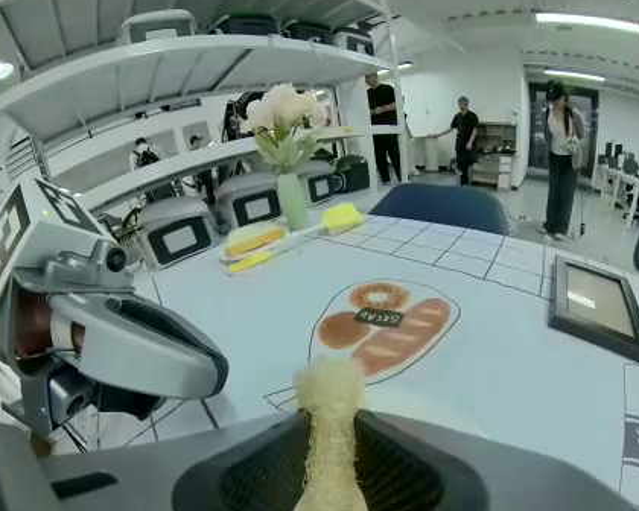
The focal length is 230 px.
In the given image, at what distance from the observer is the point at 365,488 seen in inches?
2.73

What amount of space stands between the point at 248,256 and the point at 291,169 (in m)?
0.216

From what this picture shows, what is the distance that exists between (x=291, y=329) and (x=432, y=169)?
4.878 metres

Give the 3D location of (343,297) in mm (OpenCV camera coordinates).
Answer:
(28, 49, 264)

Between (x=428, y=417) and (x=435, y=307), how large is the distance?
0.123 metres

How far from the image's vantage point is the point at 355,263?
0.333 meters

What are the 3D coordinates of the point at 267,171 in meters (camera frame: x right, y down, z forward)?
(-0.266, -0.433, 1.162)

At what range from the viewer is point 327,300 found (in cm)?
26.3

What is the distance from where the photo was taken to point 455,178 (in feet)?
12.186

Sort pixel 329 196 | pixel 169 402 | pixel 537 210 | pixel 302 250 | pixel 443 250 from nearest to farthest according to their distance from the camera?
pixel 169 402 → pixel 443 250 → pixel 302 250 → pixel 329 196 → pixel 537 210

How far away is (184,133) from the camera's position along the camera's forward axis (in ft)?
14.099

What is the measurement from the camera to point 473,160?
360.7cm

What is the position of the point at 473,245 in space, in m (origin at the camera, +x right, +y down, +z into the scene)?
(0.240, -0.023, 0.320)

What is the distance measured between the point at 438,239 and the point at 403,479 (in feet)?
1.200

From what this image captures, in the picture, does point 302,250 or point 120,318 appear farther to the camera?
point 302,250

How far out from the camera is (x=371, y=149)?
1.934 m

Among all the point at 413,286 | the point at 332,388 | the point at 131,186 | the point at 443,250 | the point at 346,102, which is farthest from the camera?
the point at 346,102

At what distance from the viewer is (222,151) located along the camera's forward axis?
0.804 meters

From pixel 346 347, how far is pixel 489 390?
12.2 cm

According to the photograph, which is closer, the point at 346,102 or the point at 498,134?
the point at 346,102

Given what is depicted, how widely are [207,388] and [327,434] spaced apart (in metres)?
0.067

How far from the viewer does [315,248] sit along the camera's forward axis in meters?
0.414

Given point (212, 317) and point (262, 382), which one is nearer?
point (262, 382)
